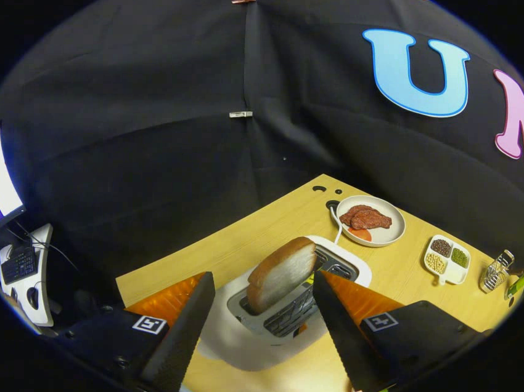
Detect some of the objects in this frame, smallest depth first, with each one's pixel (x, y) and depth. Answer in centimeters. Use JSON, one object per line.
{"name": "white toaster", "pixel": [232, 333], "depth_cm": 15.5}
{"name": "black keyboard", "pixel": [290, 317], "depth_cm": 17.0}
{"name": "bread slice", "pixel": [284, 269], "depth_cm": 17.9}
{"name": "white plate", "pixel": [380, 236], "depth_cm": 46.8}
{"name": "brown cooked meat", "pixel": [369, 219], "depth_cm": 50.2}

